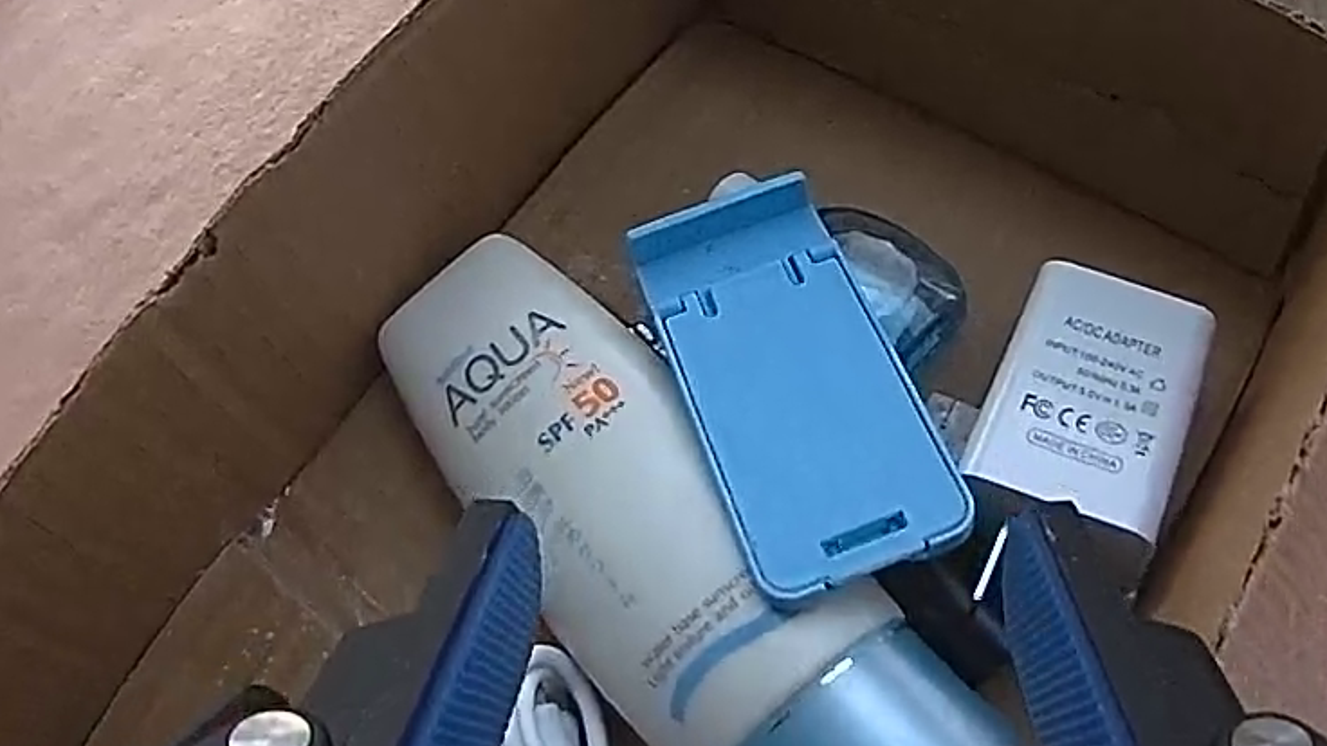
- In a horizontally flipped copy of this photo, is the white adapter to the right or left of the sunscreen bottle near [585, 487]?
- Left
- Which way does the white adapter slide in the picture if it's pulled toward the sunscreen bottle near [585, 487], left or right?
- Left
